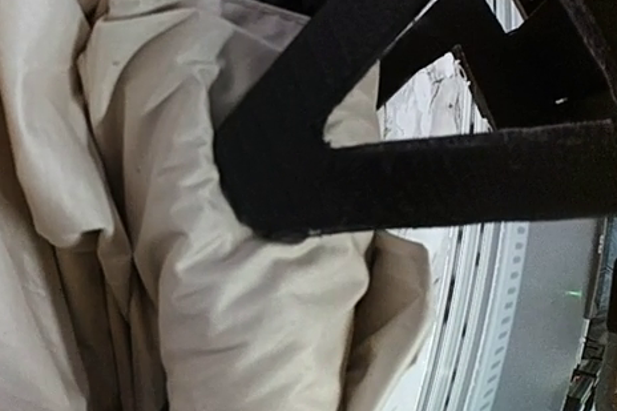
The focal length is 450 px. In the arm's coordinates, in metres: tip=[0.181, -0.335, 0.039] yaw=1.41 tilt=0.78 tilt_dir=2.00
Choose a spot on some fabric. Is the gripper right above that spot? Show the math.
Fabric: pixel (29, 260)
Spot straight below the gripper: (201, 342)
Offset right in the image ≈ -0.043 m
Offset up in the image ≈ 0.030 m
Image right, in the arm's axes = (cos(yaw), sin(yaw)) = (cos(1.41), sin(1.41)) = (0.160, 0.987)
Image up, in the arm's axes = (-sin(yaw), cos(yaw)) = (-0.987, 0.160)
Move = offset right × image right + offset up × image up = -0.043 × (0.160, 0.987) + 0.030 × (-0.987, 0.160) = (-0.036, -0.038) m
Target = tip + move = (0.181, -0.335) + (-0.036, -0.038) = (0.145, -0.373) m
Distance to move = √((-0.036)² + (-0.038)²) = 0.052 m
Lined up (within 0.02 m)? 0.052 ≥ 0.02, so no
